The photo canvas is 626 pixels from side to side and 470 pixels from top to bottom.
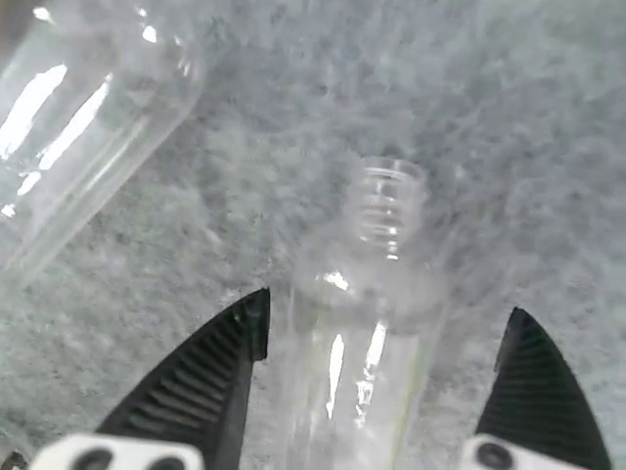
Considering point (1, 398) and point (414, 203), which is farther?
point (1, 398)

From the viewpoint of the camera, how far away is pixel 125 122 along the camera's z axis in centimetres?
12.8

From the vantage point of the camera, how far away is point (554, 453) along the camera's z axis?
0.076 metres

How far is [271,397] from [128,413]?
0.086 metres

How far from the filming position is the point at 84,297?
0.156 m

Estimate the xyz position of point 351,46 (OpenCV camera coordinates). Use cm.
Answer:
(0.8, -4.9, 11.5)

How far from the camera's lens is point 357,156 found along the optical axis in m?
0.127

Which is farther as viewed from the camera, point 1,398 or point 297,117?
point 1,398

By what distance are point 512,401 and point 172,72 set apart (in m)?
0.116

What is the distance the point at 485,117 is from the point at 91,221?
0.124m

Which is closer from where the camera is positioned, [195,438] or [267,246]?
[195,438]

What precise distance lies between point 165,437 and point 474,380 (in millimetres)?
116

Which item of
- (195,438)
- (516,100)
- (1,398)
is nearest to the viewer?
(195,438)

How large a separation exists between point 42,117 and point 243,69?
62 mm

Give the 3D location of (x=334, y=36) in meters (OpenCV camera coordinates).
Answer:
(0.003, -0.051, 0.114)

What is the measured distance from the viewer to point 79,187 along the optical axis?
5.43 inches

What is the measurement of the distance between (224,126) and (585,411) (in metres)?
0.110

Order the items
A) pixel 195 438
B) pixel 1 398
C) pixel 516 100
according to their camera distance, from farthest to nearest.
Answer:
1. pixel 1 398
2. pixel 516 100
3. pixel 195 438

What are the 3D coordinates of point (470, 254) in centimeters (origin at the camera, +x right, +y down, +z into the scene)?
(4.7, 0.6, 13.8)

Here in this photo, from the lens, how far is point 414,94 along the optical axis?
4.67 inches

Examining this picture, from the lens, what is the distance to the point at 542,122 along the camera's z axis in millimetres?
119

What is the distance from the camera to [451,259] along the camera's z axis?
0.139 meters

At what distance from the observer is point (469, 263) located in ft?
0.456
